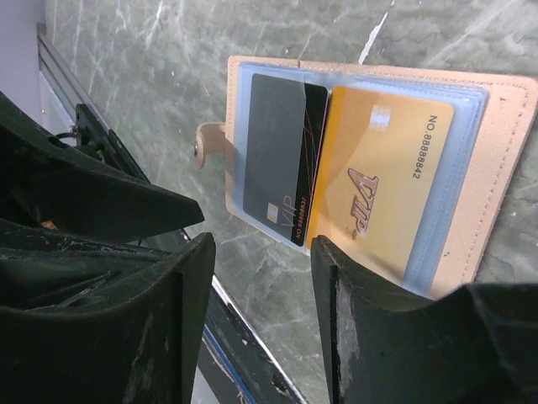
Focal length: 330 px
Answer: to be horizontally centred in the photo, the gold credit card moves left.
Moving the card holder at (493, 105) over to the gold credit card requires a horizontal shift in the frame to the left.
